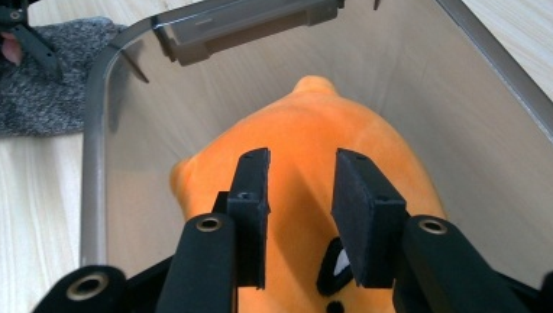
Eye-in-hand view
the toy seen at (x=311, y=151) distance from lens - 130 mm
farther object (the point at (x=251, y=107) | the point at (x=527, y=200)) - The point at (x=251, y=107)
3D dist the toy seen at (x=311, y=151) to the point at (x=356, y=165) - 42 mm
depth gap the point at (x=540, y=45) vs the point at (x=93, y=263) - 164 mm
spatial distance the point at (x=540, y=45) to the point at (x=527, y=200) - 145 mm
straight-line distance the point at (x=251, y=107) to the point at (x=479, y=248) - 199 mm
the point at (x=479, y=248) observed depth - 207 mm
